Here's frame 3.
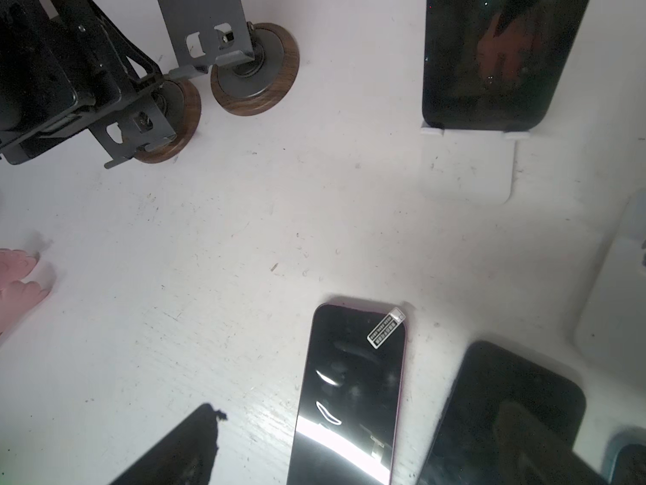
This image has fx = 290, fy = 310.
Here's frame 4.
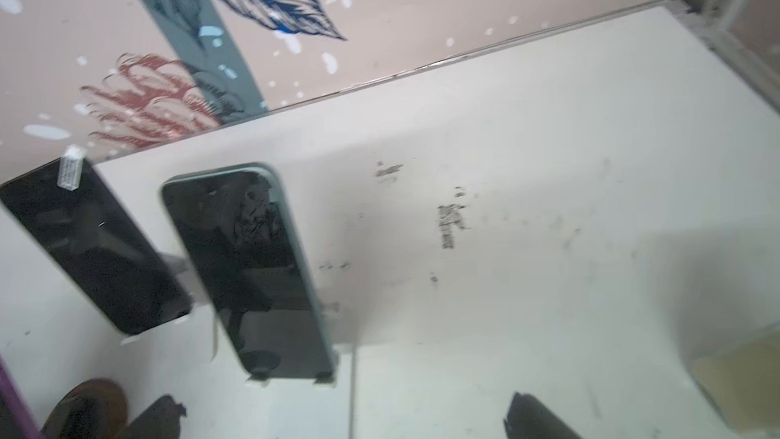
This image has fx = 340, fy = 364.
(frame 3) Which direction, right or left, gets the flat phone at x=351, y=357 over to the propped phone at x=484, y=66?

right

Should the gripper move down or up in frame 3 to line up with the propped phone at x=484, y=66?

up

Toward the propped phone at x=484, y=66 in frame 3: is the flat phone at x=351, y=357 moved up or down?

up

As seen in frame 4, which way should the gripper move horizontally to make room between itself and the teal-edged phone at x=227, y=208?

right

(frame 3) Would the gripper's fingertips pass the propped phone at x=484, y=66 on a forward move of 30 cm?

yes

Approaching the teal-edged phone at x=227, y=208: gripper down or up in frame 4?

up

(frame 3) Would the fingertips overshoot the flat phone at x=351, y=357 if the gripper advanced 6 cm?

no

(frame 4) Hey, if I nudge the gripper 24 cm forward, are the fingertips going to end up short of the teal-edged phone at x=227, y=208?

no

